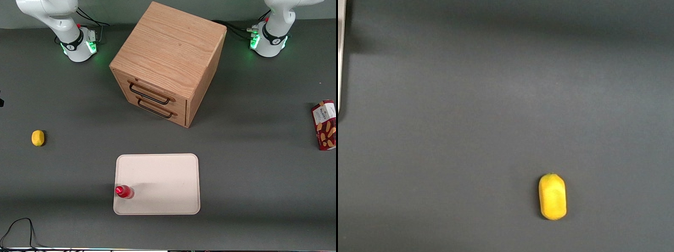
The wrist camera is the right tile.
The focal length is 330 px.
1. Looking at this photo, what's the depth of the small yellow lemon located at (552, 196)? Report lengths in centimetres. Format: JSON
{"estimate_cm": 56}
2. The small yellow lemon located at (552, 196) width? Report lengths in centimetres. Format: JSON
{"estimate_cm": 5}
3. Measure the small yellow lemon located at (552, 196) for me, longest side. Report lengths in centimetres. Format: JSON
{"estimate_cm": 8}
